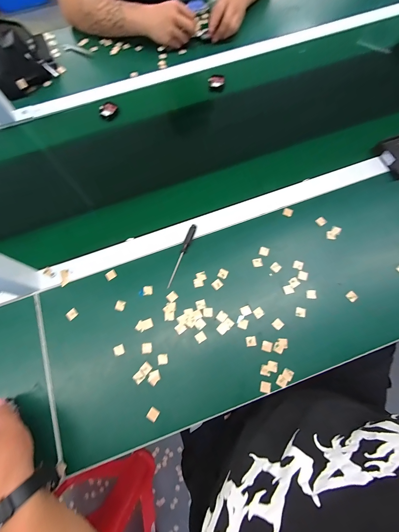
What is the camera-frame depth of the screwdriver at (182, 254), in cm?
44.9
